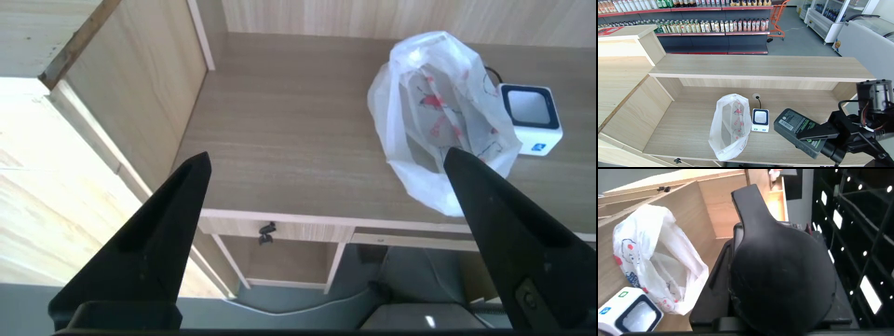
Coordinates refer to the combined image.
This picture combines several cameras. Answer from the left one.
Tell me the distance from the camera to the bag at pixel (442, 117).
About 56.4 centimetres.
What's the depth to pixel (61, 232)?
Estimated at 57.1 centimetres.
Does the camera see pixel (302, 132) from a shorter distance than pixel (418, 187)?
no
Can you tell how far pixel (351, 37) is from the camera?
Around 70.7 centimetres.
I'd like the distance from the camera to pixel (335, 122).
It's about 57.0 centimetres away.
